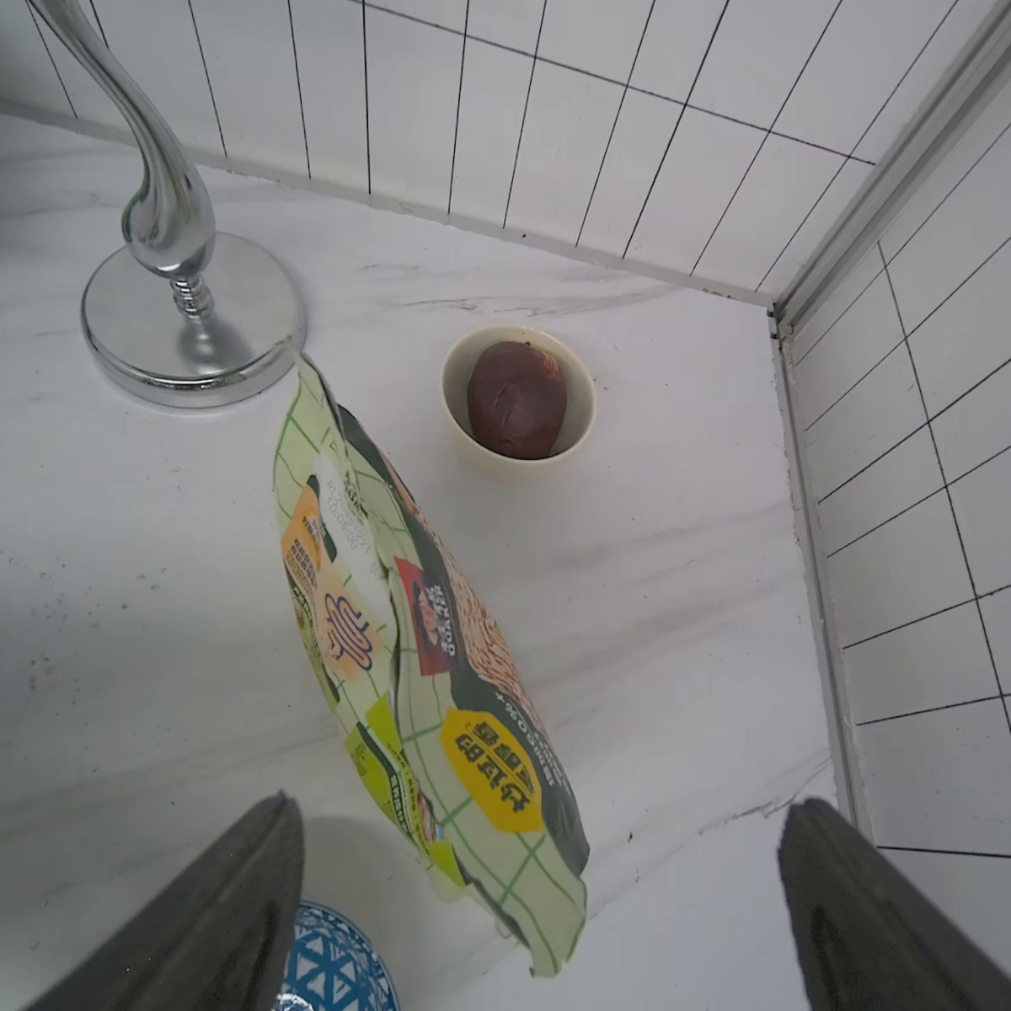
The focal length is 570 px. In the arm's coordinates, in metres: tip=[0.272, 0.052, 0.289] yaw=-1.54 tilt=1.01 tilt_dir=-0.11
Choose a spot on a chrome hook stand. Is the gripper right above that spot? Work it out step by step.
Chrome hook stand: at (199, 349)
Where the gripper would land: (487, 840)
Offset right in the picture ≈ -0.206 m
Offset up in the picture ≈ 0.289 m
Picture right, in the arm's axes = (cos(yaw), sin(yaw)) = (cos(-1.54), sin(-1.54)) = (0.031, -1.000)
Picture up, in the arm's axes = (-sin(yaw), cos(yaw)) = (1.000, 0.031)
Move = offset right * picture right + offset up * picture up = -0.206 * (0.031, -1.000) + 0.289 * (1.000, 0.031) = (0.283, 0.215) m
Target = tip + move = (0.272, 0.052) + (0.283, 0.215) = (0.555, 0.267) m
Length of the move = sqrt(0.283^2 + 0.215^2) = 0.355 m
Lined up (within 0.02 m)? 0.355 >= 0.02, so no
